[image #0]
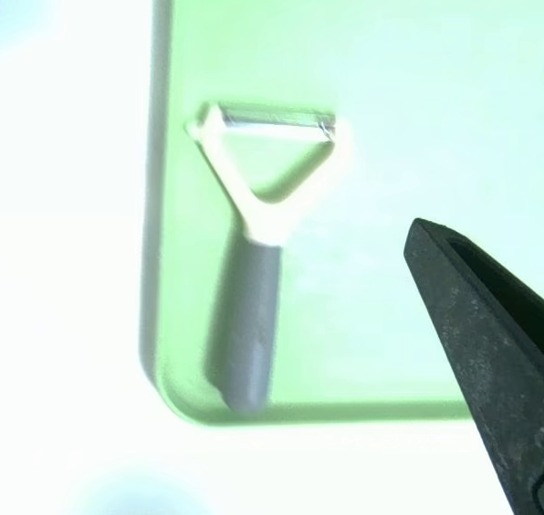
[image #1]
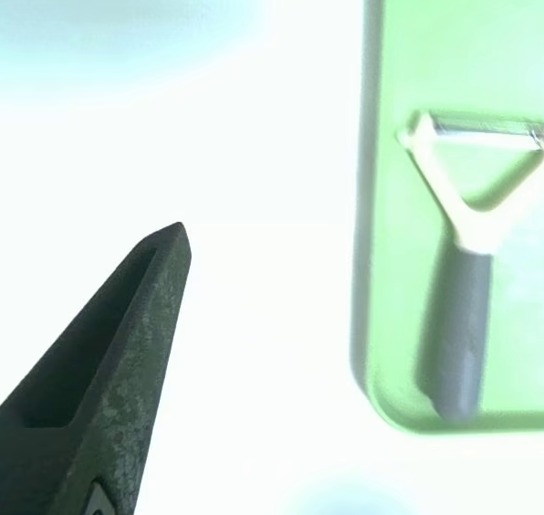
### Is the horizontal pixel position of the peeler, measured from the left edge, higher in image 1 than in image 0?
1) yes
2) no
1)

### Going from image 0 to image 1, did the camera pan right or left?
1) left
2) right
1)

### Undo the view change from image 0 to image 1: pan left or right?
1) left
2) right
2)

